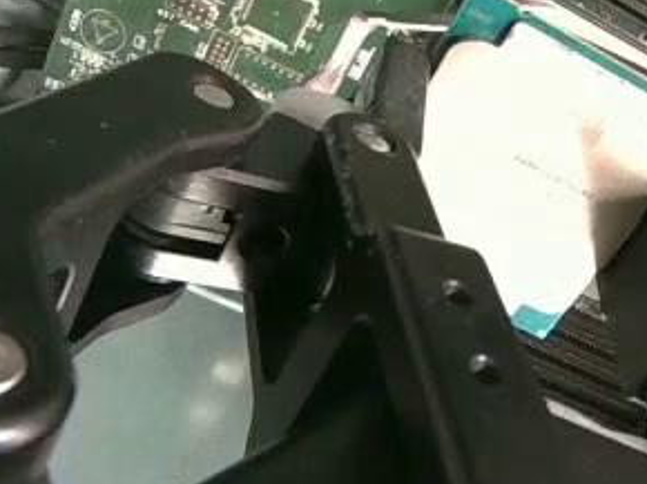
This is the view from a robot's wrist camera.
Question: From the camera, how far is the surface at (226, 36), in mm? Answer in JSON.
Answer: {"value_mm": 246}

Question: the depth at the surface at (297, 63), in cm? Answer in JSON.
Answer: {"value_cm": 24.7}

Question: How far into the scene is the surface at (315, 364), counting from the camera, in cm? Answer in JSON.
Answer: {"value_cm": 9.7}

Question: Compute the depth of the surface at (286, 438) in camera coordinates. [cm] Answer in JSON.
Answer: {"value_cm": 7.7}

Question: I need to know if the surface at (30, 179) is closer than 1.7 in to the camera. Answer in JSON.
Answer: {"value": false}

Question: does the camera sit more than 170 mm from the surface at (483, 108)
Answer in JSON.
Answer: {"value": false}

